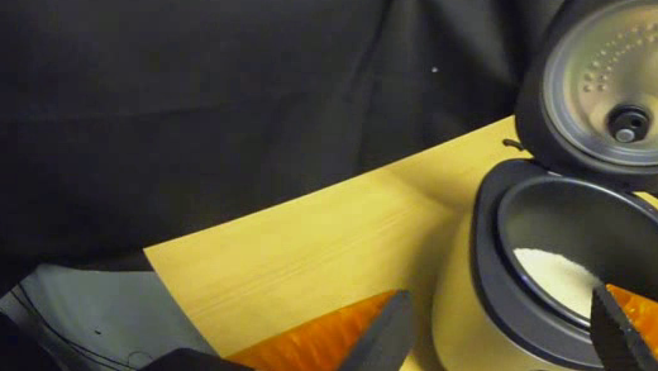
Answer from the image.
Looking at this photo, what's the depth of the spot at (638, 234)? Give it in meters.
0.318
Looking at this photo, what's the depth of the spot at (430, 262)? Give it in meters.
0.453
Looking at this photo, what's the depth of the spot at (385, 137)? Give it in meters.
1.070
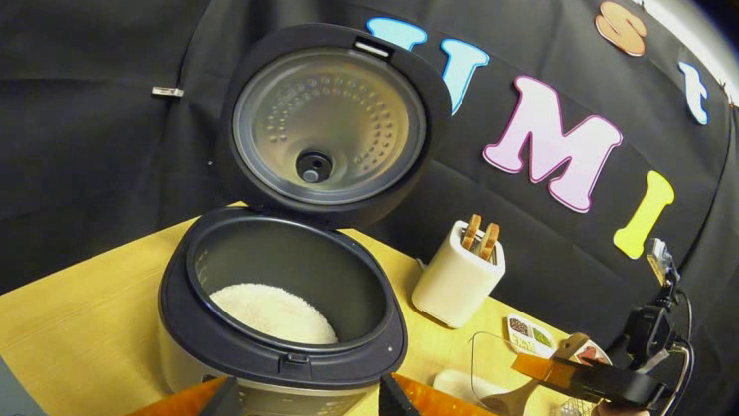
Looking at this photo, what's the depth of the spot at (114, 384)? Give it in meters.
0.195
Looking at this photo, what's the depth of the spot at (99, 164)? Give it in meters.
0.625
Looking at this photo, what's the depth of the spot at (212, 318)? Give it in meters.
0.196
